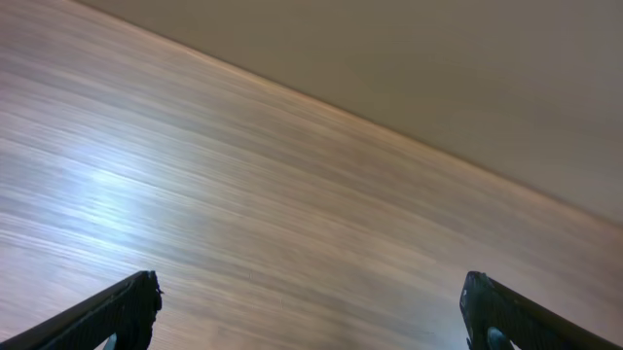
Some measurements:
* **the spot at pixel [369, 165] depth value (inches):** 16
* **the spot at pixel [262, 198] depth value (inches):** 14
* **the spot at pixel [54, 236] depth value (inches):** 12
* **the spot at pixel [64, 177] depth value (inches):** 13
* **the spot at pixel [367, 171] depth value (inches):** 15
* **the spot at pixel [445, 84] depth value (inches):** 12
